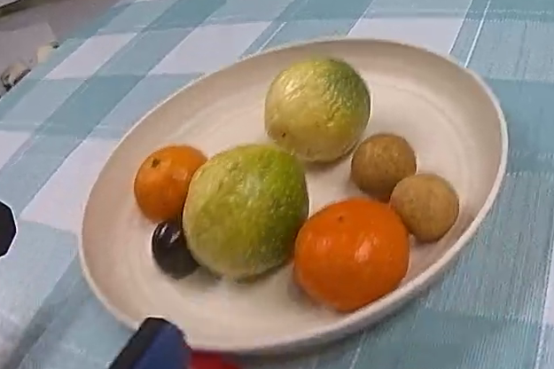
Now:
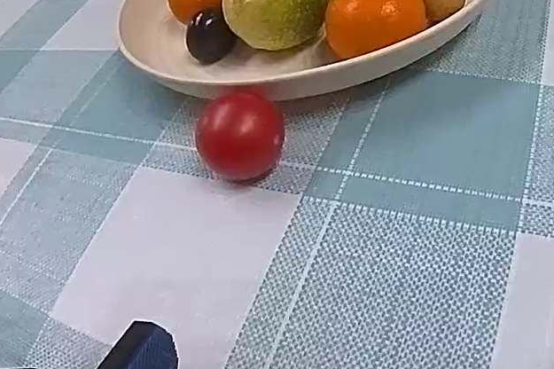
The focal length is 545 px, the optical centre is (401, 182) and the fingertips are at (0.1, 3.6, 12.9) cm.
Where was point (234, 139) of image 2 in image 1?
out of view
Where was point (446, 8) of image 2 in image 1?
[432, 233]
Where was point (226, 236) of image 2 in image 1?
out of view
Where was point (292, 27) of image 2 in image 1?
[258, 257]
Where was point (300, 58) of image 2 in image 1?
[271, 286]
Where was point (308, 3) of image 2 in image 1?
[274, 236]
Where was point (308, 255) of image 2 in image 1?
out of view
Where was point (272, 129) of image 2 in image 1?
out of view
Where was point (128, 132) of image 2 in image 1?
[100, 352]
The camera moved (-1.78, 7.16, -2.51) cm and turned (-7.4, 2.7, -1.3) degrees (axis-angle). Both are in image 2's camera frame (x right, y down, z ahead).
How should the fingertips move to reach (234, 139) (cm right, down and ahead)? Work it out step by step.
In image 1: out of view, so can't triangulate
Depth by eye ≈ 19.3 cm
Right of the camera ≈ -6.1 cm
Down from the camera ≈ -1.6 cm
Offset = (right, down, depth) − fingertips = (-6.1, -1.6, 19.3) − (0.1, 3.6, 12.9) = (-6.2, -5.2, 6.4) cm
Is that point where the fingertips would close? no
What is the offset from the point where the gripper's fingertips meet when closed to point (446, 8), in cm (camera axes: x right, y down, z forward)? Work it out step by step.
In image 1: (432, 233)
Lens distortion: small
With the camera's turn undone = (432, 233) rotated by (7.4, -2.7, 1.3) degrees = (406, 163)
Disparity in y = 163 − 8 = 155 px
Pixels from centre = 163 − 182 = -19 px
Depth = (focal length × move down − pixels from centre × move ahead) / disparity = (545 × 7.16 − (-19) × (-2.51)) / 155 = (3902.2 − 47.69) / 155 = 3854.51 / 155 = 24.9 cm
Right of the camera ≈ 2.1 cm
Down from the camera ≈ -8.2 cm
Offset = (right, down, depth) − fingertips = (2.1, -8.2, 24.9) − (0.1, 3.6, 12.9) = (2.0, -11.8, 12.0) cm
Is that point where the fingertips would close? no
